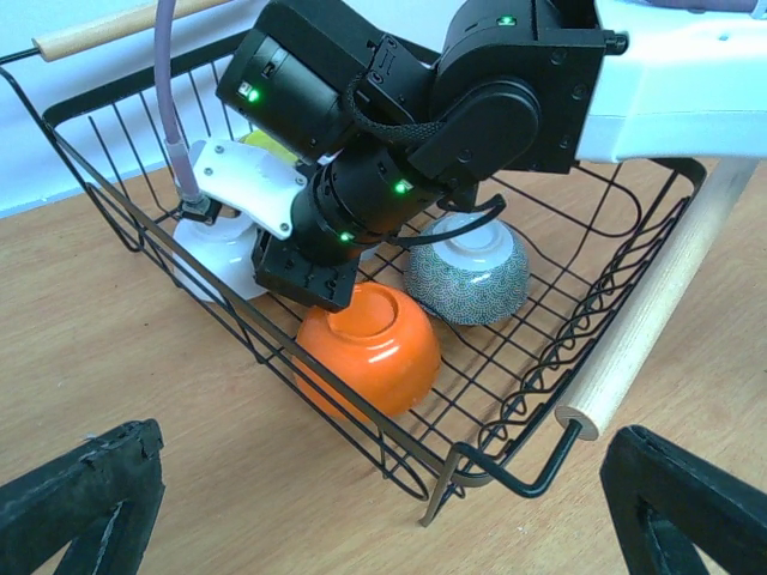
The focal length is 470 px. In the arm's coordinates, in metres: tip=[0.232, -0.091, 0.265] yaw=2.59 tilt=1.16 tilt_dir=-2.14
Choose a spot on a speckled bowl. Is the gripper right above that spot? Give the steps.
Speckled bowl: pixel (467, 273)
Where the gripper would land: below the image
Offset right in the image ≈ 0.075 m
Offset up in the image ≈ 0.223 m
Image right, in the arm's axes = (cos(yaw), sin(yaw)) = (cos(2.59), sin(2.59)) = (-0.852, 0.524)
Image up, in the arm's axes = (-sin(yaw), cos(yaw)) = (-0.524, -0.852)
Move = offset right * image right + offset up * image up = 0.075 * (-0.852, 0.524) + 0.223 * (-0.524, -0.852) = (-0.181, -0.151) m
New position = tip + move = (0.232, -0.091) + (-0.181, -0.151) = (0.051, -0.242) m
Distance to move = sqrt((-0.181)^2 + (-0.151)^2) = 0.236 m
Lined up (within 0.02 m)? 0.236 >= 0.02, so no
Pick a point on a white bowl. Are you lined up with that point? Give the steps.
White bowl: pixel (213, 256)
Where the gripper would land: below the image
Offset right in the image ≈ -0.133 m
Offset up in the image ≈ 0.225 m
Image right, in the arm's axes = (cos(yaw), sin(yaw)) = (cos(2.59), sin(2.59)) = (-0.852, 0.524)
Image up, in the arm's axes = (-sin(yaw), cos(yaw)) = (-0.524, -0.852)
Move = offset right * image right + offset up * image up = -0.133 * (-0.852, 0.524) + 0.225 * (-0.524, -0.852) = (-0.005, -0.261) m
New position = tip + move = (0.232, -0.091) + (-0.005, -0.261) = (0.227, -0.352) m
Distance to move = sqrt((-0.005)^2 + (-0.261)^2) = 0.261 m
Lined up (within 0.02 m)? 0.261 >= 0.02, so no
